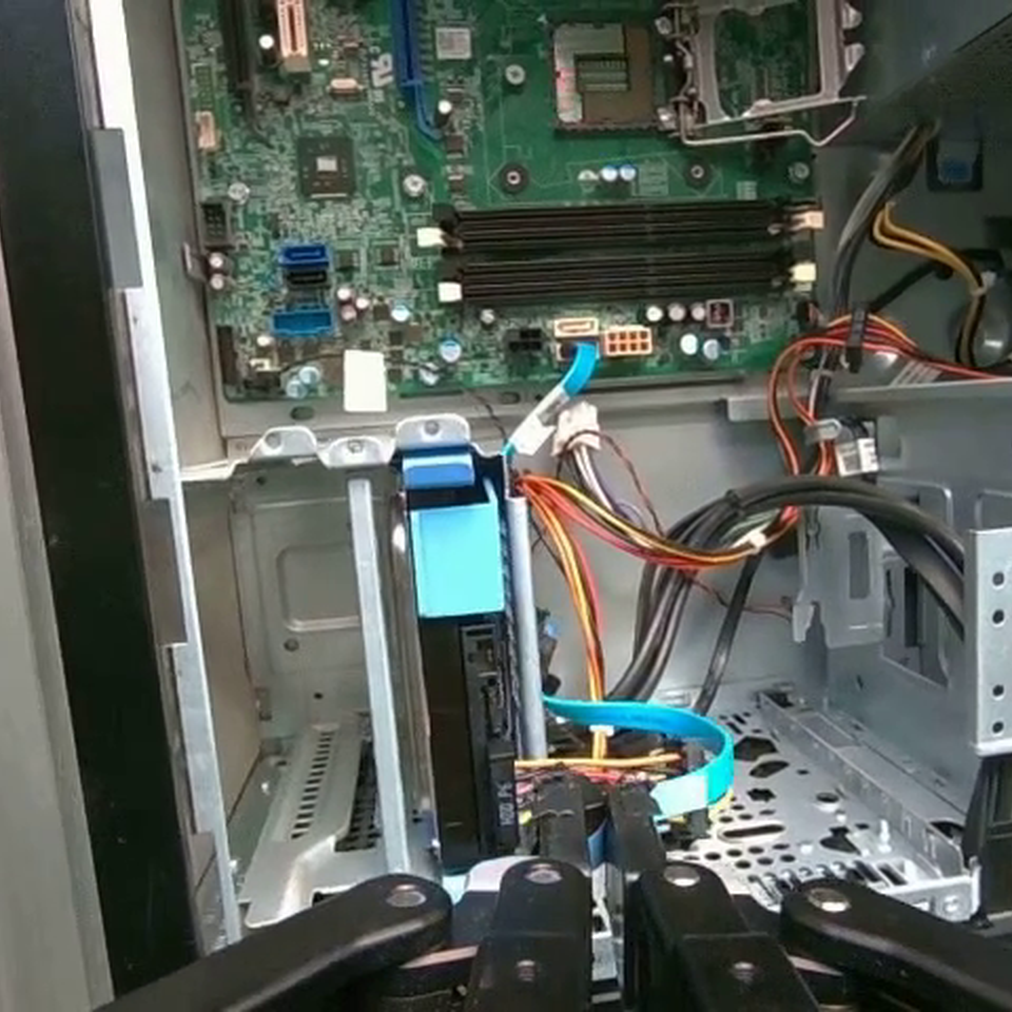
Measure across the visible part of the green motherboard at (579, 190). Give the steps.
True size ≈ 24.5 cm
Endpoints: (203, 200), (810, 184)
Size in pixels = sqrt((810 - 203)^2 + (200 - 184)^2) = 607 px
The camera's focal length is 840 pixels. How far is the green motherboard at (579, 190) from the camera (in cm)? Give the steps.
Distance from the camera = focal length * true size / size in pixels = 840 * 24.5 / 607 = 33.9 cm
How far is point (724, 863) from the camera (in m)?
0.256
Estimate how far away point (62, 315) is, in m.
0.169
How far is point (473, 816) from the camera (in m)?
0.215
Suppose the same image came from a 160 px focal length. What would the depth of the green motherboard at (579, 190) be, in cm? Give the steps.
Distance from the camera = focal length * true size / size in pixels = 160 * 24.5 / 607 = 6.5 cm
